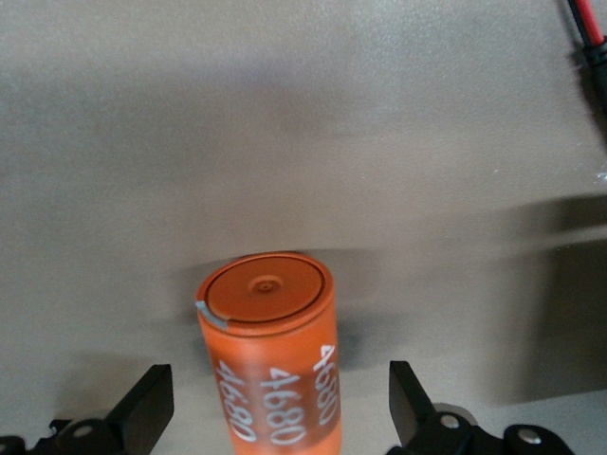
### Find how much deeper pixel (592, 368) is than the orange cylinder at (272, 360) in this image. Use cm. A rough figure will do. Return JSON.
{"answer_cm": 8}

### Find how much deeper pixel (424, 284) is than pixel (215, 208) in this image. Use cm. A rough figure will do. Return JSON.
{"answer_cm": 2}

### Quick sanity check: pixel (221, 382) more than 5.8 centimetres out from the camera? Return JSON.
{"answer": true}

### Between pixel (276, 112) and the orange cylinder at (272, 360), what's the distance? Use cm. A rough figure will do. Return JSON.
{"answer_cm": 8}

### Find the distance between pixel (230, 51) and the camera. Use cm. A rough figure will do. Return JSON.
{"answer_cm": 11}

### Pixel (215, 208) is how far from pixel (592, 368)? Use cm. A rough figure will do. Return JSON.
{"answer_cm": 20}

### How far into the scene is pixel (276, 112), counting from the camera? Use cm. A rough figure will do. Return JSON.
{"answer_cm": 12}

